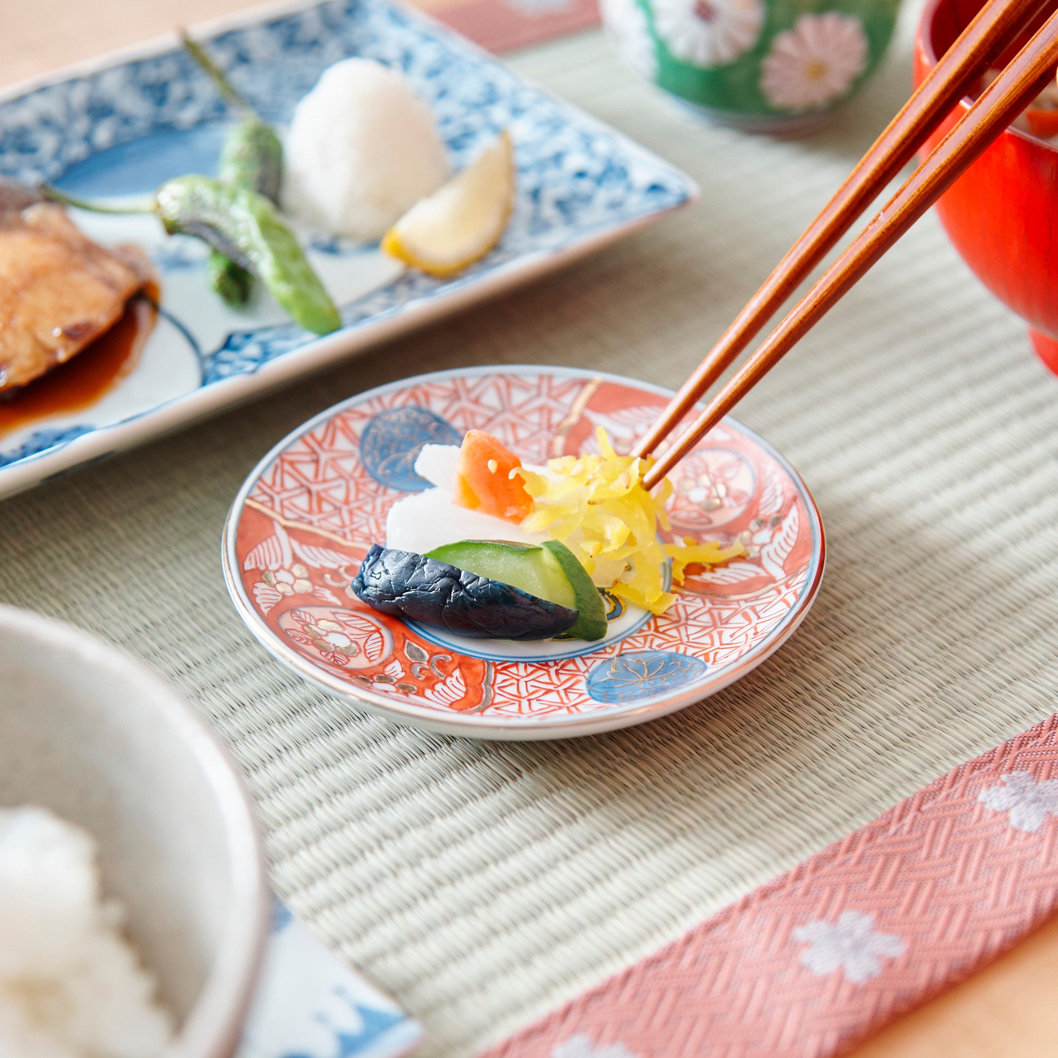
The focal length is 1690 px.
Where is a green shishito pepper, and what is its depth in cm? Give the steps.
Position in the image: (240, 170)
Opposite edges: (200, 45), (242, 303)
Span in the image = √((242 - 200)² + (303 - 45)²) = 261 px
Actual span ≈ 6.5 cm
Depth = focal length · actual span / span in the image = 1690 · 6.5 / 261 = 42.1 cm
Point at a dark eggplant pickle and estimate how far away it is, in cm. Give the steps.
Position in the image: (454, 599)
Opposite edges: (356, 573), (570, 626)
Span in the image = √((570 - 356)² + (626 - 573)²) = 220 px
Actual span ≈ 3.7 cm
Depth = focal length · actual span / span in the image = 1690 · 3.7 / 220 = 28.4 cm
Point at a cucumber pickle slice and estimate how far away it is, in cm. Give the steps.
Position in the image: (534, 575)
Opposite edges: (445, 544), (604, 607)
Span in the image = √((604 - 445)² + (607 - 544)²) = 171 px
Actual span ≈ 2.9 cm
Depth = focal length · actual span / span in the image = 1690 · 2.9 / 171 = 28.7 cm
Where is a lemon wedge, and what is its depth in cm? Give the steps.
Position in the image: (458, 216)
Opposite edges: (407, 263), (513, 162)
Span in the image = √((513 - 407)² + (263 - 162)²) = 146 px
Actual span ≈ 3.5 cm
Depth = focal length · actual span / span in the image = 1690 · 3.5 / 146 = 40.5 cm
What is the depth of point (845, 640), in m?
0.308
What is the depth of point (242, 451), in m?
0.354
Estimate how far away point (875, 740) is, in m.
0.289
